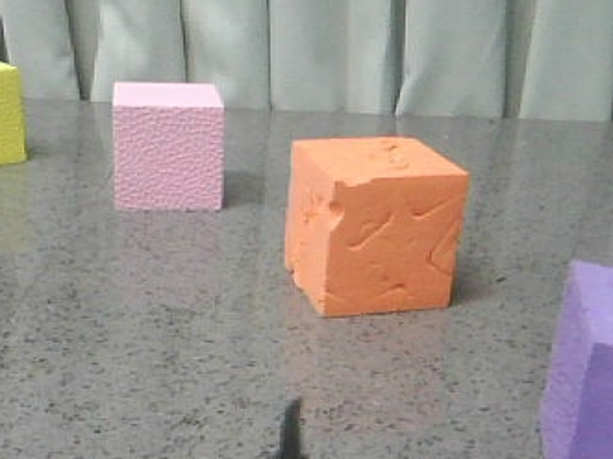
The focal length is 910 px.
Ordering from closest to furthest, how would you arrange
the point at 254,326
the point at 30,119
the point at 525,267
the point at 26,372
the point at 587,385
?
the point at 587,385, the point at 26,372, the point at 254,326, the point at 525,267, the point at 30,119

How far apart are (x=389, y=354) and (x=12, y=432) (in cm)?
14.8

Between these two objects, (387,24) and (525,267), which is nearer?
(525,267)

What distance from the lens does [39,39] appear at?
29.27 inches

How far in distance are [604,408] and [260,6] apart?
1.793 ft

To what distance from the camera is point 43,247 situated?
17.72 inches

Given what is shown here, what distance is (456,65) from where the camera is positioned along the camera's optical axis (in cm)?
75.1

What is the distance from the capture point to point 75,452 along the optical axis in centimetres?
28.4

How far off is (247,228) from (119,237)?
2.70 inches

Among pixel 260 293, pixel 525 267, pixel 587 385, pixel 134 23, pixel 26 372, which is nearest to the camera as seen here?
pixel 587 385

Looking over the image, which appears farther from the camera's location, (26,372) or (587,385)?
(26,372)

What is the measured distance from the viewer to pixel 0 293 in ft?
1.298

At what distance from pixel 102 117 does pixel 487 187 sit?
0.306 m

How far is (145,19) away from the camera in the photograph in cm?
73.6

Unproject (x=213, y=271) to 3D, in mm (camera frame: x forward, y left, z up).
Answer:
(431, 44, -20)

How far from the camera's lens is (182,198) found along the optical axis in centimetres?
51.0

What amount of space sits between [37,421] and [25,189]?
26.0 centimetres

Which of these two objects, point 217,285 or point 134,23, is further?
point 134,23

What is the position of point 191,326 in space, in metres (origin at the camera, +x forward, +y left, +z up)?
(0.375, 0.048, -0.040)

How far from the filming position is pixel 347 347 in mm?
365

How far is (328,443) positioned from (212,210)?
0.238m

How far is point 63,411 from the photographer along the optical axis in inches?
12.11

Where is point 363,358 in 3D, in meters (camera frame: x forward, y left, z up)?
(0.357, -0.023, -0.051)
